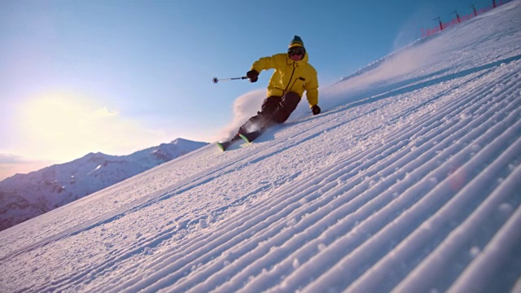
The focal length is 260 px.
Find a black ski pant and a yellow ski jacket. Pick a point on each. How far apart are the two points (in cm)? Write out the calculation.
Black ski pant: at (272, 112), depth ≈ 288.4 cm
Yellow ski jacket: at (290, 76), depth ≈ 278.6 cm
Difference in the image plane ≈ 41.2 cm
Depth difference = 288.4 - 278.6 = 9.8 cm
Straight-line distance = sqrt(difference in the image plane^2 + depth difference^2) = sqrt(41.2^2 + 9.8^2) = 42.3 cm
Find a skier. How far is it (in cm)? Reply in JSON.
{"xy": [281, 89], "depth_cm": 289.9}
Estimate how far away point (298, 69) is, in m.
2.782
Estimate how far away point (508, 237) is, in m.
0.822
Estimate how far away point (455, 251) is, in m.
0.842
